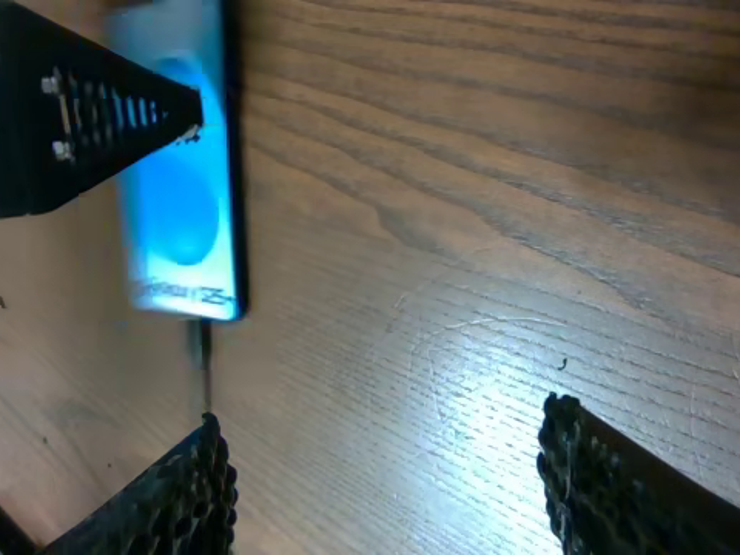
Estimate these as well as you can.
Operator: For alignment with the phone at 182,208, what lateral step should the arm take (millimetres)? Roughly is fine.
Robot: 96mm left
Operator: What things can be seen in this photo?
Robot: A lit-up phone with a cable, a dark pointed device part above it, and two black textured gripper fingers over a brown surface.
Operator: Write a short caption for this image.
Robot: A gripper's black textured fingers hover over a wood-grain surface where a phone with a glowing blue screen is lying.
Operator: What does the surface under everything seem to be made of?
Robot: Wood, or a wood-look material
